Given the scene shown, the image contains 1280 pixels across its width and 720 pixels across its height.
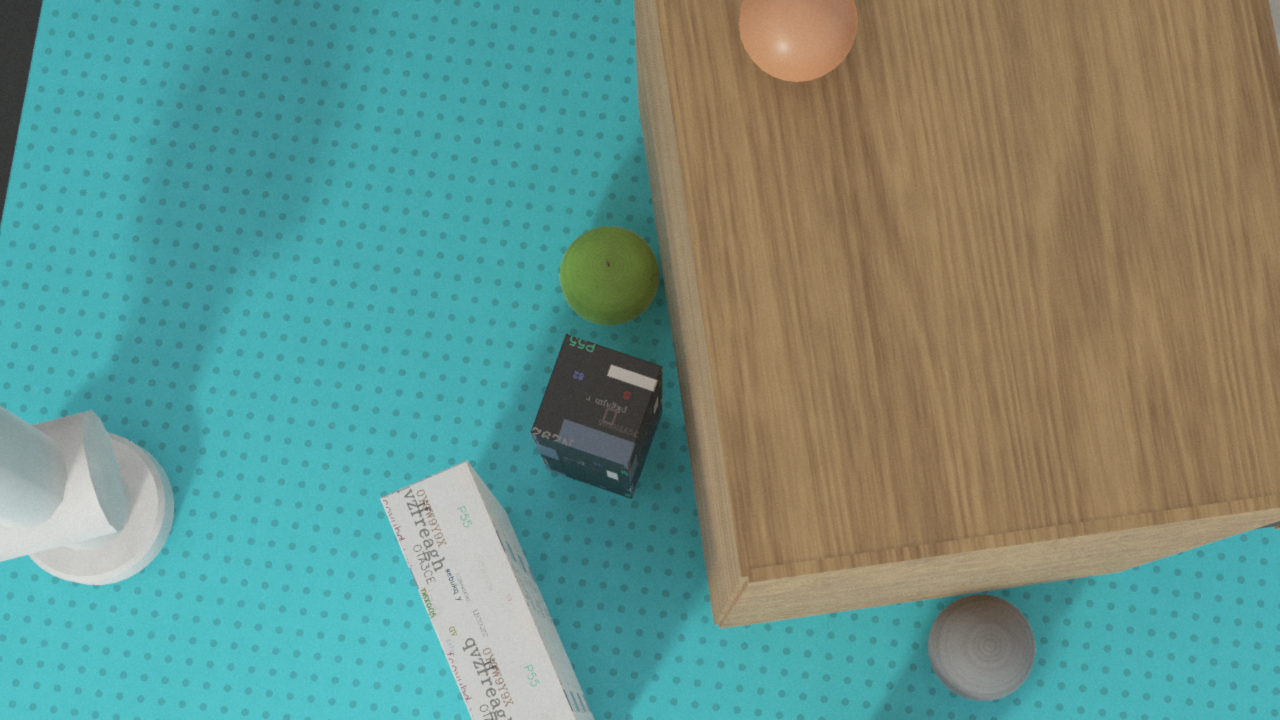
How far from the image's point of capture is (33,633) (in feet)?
4.68

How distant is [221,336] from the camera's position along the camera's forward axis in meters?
1.47

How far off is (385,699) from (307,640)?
71 millimetres

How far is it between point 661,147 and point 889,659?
1.485ft

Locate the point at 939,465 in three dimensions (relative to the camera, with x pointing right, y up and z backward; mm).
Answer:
(142, -50, -945)

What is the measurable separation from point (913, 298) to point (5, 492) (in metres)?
0.56

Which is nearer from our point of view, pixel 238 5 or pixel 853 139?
pixel 853 139

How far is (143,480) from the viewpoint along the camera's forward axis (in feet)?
4.63

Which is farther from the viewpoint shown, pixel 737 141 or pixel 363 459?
pixel 363 459

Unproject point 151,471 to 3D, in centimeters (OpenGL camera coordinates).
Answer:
(-34.8, -7.9, -141.3)

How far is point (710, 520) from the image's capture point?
1216 mm

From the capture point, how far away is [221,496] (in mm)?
1444

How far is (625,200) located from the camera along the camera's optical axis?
4.856ft

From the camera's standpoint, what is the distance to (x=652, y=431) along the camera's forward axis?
140.3 centimetres

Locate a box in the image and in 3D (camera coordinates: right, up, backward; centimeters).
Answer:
(599, 416), at (-2.6, -3.6, -125.5)

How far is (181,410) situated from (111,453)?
13.1cm

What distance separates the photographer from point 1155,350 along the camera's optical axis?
0.95 metres

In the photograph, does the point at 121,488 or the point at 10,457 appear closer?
the point at 10,457
